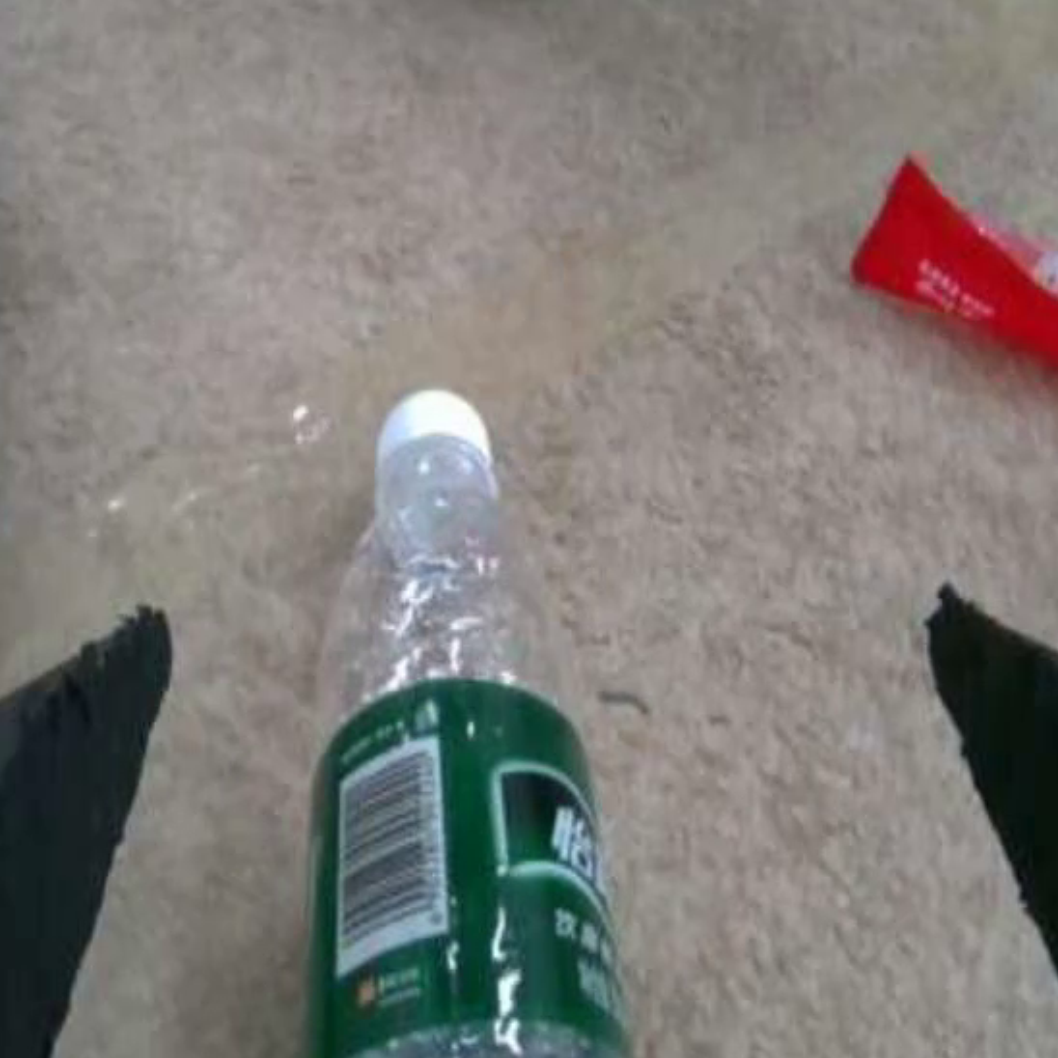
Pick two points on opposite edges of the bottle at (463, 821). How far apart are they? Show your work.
Real size ≈ 5.7 cm
Opposite edges: (311, 821), (599, 821)
Size in pixels = 599 - 311 = 288 px
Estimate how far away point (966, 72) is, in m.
0.47
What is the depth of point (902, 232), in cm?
35.8
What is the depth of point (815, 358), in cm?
35.3
